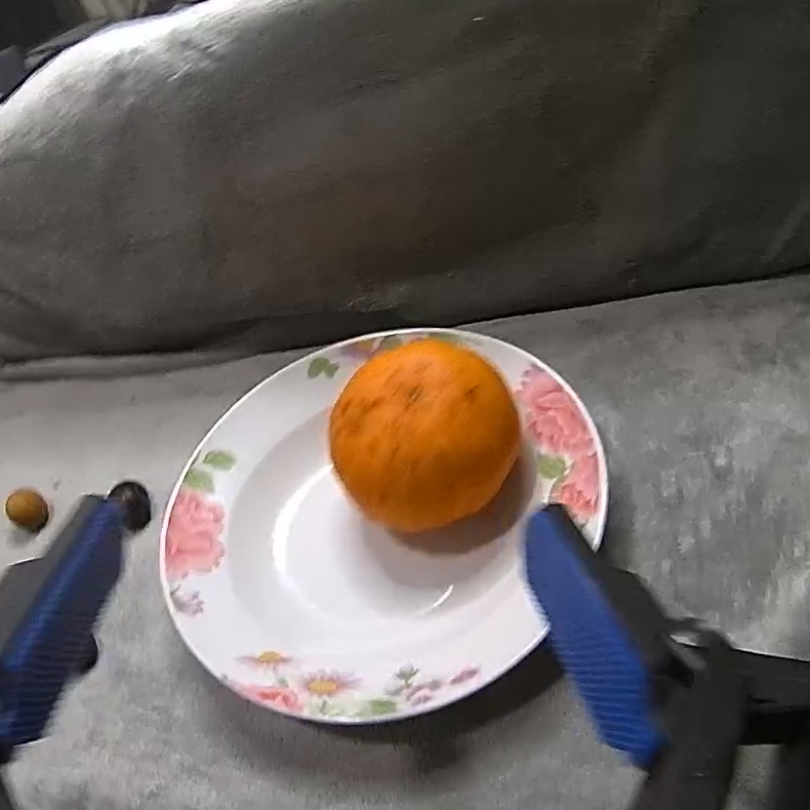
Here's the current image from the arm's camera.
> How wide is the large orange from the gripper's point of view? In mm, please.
72
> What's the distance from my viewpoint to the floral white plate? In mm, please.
229
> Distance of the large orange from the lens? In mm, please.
201
